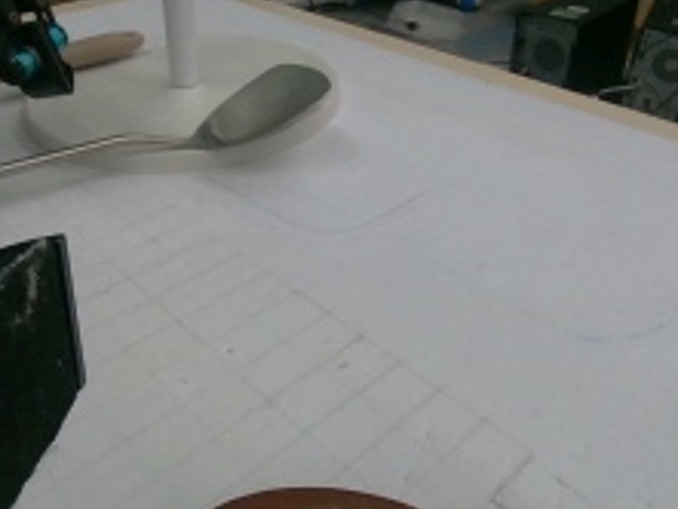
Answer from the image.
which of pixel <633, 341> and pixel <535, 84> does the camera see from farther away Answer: pixel <535, 84>
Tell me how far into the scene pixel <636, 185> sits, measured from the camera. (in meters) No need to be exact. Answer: about 0.36 meters
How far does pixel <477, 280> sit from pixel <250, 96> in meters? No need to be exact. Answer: about 0.18 meters
